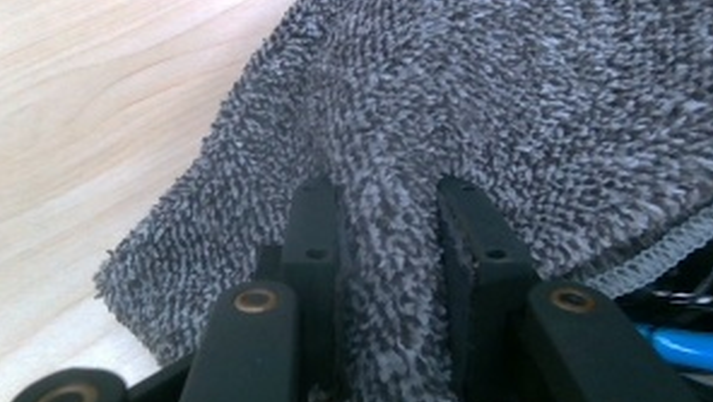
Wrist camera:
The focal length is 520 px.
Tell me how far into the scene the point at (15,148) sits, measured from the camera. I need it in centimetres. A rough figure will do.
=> 15
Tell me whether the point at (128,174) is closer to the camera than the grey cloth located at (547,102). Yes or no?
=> No
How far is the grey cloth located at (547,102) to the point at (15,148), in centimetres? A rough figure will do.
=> 14
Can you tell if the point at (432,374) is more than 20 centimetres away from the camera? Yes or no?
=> No
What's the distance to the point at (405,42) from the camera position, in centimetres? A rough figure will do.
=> 11
